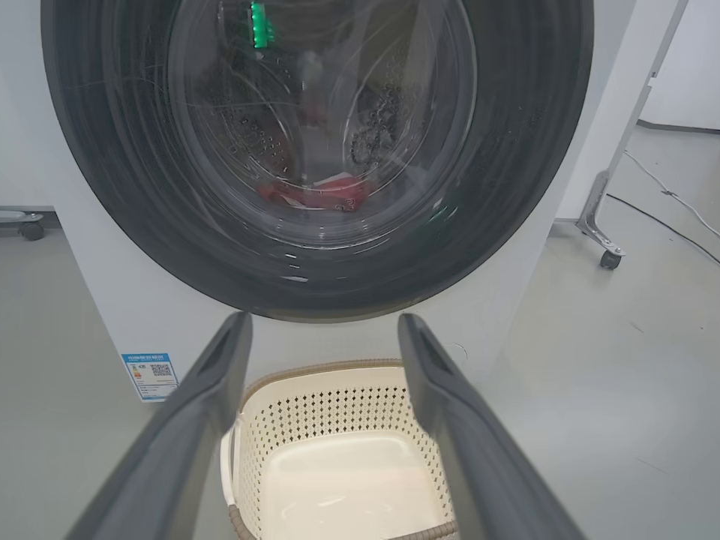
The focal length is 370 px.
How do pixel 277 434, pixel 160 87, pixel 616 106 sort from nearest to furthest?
pixel 160 87 < pixel 277 434 < pixel 616 106

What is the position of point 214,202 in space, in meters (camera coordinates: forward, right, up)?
(0.399, -0.162, 0.075)

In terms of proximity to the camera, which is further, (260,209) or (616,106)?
(616,106)

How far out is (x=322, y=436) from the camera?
519mm

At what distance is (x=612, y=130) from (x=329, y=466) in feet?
3.50

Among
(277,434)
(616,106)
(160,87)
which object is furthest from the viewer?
(616,106)

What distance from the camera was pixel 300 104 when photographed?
401 mm

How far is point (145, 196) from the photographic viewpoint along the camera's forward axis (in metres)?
0.35

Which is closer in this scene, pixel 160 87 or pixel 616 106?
pixel 160 87

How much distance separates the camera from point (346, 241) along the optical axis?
44.4 centimetres

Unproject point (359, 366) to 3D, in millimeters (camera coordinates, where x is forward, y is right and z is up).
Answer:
(497, -1, -132)

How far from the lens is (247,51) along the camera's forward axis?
0.36 metres

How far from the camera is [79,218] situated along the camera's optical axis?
0.37m

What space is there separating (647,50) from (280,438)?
3.784ft

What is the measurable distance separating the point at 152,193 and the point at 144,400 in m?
0.32

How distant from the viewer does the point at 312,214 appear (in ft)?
1.42

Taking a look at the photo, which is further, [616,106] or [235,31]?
[616,106]

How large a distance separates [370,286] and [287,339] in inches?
6.21

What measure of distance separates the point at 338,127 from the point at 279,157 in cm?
7.7

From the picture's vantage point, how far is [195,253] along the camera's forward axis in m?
0.40

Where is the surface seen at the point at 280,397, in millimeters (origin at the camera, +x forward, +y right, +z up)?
(488, -110, -175)

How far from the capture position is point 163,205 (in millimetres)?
366

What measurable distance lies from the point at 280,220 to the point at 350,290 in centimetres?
11.6
